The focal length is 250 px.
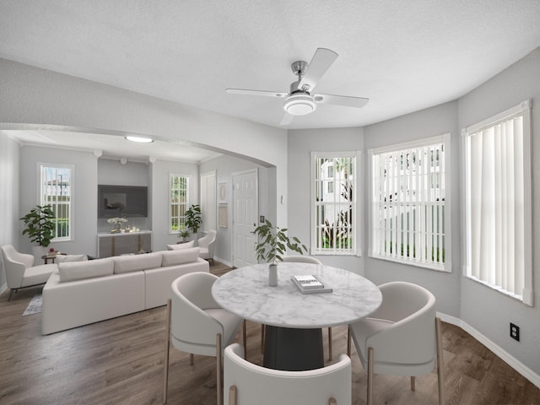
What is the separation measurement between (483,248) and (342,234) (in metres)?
1.74

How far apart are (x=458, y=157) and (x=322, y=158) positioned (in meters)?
1.78

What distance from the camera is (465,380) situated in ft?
6.52

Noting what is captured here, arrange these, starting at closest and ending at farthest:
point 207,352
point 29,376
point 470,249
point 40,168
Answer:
1. point 207,352
2. point 29,376
3. point 470,249
4. point 40,168

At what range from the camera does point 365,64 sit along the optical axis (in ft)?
7.11

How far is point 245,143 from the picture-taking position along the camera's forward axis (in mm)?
3652

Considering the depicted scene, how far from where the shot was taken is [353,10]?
5.12 feet

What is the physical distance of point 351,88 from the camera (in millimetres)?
2604

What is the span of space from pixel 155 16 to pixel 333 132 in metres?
2.96

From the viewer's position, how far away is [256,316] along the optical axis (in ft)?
4.46

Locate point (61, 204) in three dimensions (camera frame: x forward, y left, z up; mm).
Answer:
(5547, 4692, -47)

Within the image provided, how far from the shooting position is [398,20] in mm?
1646

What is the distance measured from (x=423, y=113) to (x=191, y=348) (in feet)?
12.0

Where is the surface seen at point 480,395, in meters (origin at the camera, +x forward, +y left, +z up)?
(1.84, -1.57, -1.44)

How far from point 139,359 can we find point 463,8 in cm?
367

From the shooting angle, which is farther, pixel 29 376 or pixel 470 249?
pixel 470 249

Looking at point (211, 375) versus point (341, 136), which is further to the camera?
point (341, 136)

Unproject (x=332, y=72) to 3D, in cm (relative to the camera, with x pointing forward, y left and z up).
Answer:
(230, -58, 121)

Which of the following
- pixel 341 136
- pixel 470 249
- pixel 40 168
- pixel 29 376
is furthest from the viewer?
pixel 40 168

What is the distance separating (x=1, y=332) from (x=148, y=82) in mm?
3175

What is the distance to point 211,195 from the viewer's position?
6.55 m

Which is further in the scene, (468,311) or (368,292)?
(468,311)

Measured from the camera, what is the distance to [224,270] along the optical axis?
5.27m
